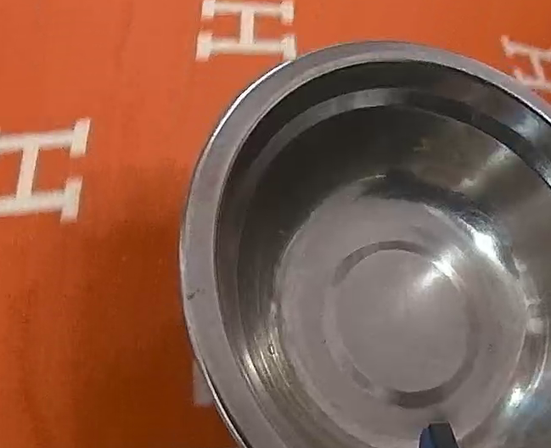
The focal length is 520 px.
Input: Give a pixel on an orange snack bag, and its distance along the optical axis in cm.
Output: not in view
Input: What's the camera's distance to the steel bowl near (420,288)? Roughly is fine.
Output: ~17 centimetres
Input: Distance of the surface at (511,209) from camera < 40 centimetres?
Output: yes
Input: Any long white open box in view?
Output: no
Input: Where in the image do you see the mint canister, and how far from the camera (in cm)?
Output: not found
